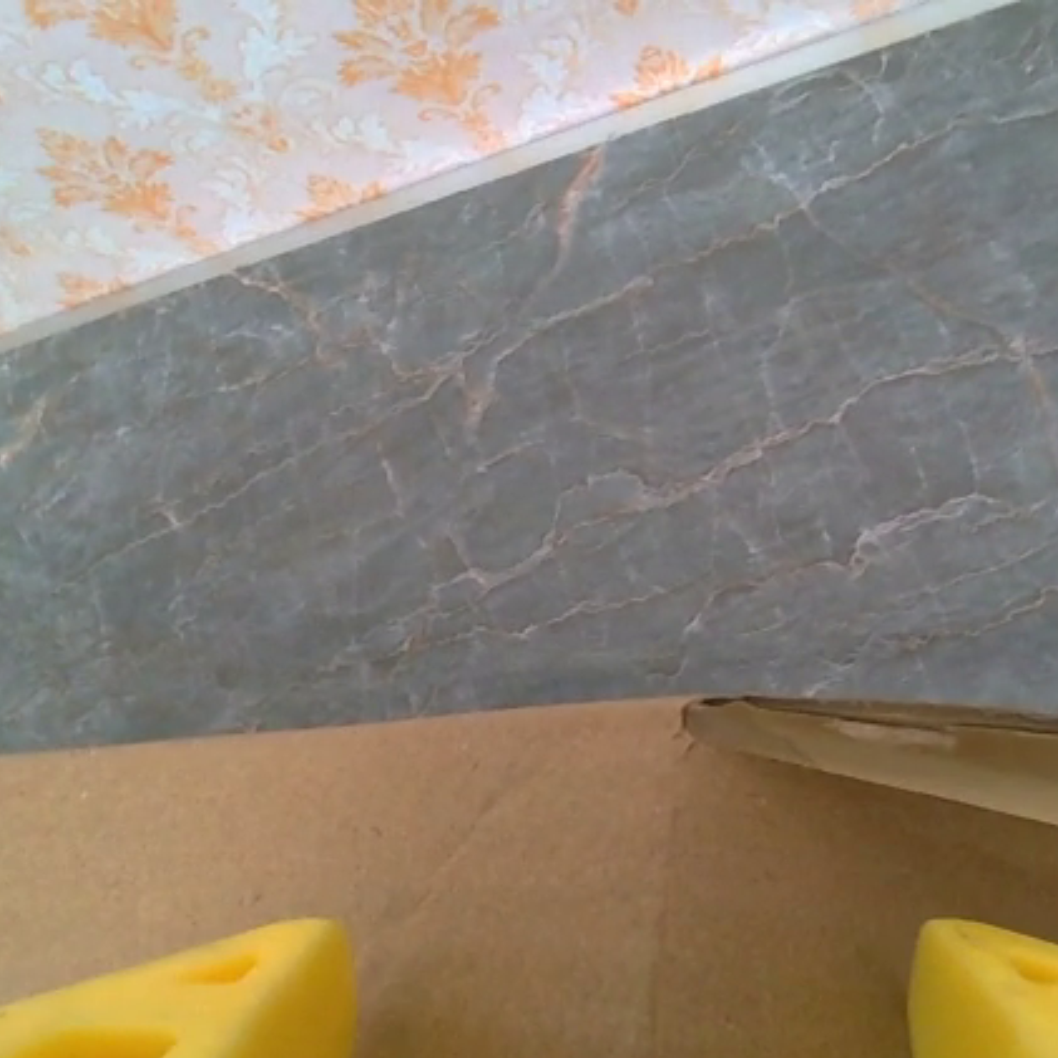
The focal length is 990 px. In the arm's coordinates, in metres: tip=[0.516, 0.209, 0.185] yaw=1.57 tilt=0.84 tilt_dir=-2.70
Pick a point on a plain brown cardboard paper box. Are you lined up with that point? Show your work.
Plain brown cardboard paper box: pixel (632, 931)
Where the gripper would land if it went straight down: (632, 964)
Offset right in the image ≈ 0.000 m
Offset up in the image ≈ 0.003 m
Image right, in the arm's axes = (cos(yaw), sin(yaw)) = (cos(1.57), sin(1.57)) = (0.001, 1.000)
Image up, in the arm's axes = (-sin(yaw), cos(yaw)) = (-1.000, 0.001)
Move = offset right × image right + offset up × image up = 0.000 × (0.001, 1.000) + 0.003 × (-1.000, 0.001) = (-0.003, 0.000) m
Target = tip + move = (0.516, 0.209) + (-0.003, 0.000) = (0.513, 0.209) m
Distance to move = √((-0.003)² + 0.000²) = 0.003 m
Lined up (within 0.02 m)? 0.003 < 0.02, so yes
